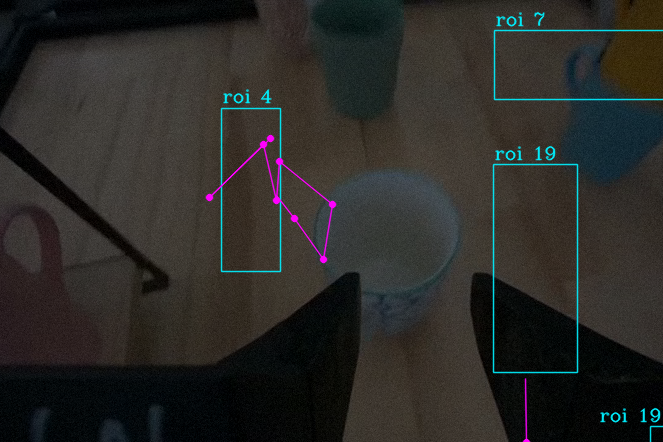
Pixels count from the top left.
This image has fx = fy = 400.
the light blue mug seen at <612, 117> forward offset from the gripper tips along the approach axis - 0.234 m
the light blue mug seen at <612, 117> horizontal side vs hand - right
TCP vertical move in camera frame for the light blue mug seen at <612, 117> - up
